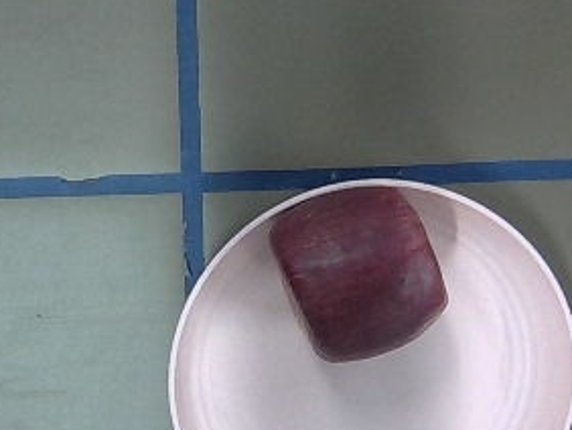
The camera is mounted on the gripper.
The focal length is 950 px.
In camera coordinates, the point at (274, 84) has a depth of 46 cm.
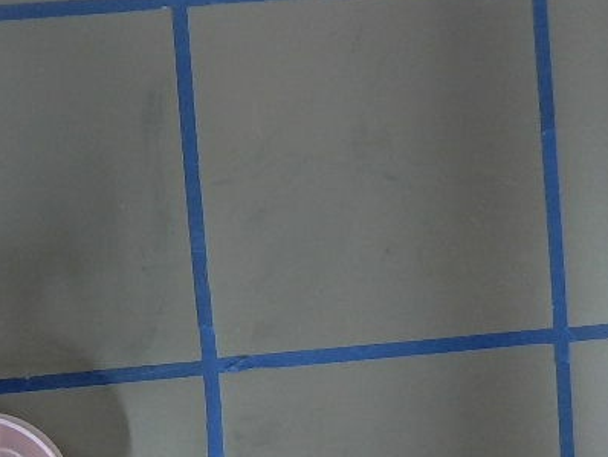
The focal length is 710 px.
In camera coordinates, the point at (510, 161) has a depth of 48 cm.
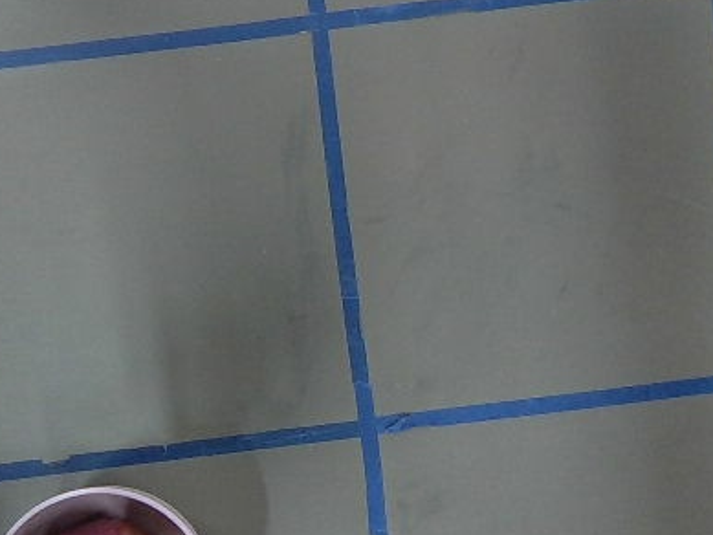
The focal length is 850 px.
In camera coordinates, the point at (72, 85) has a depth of 49 cm.
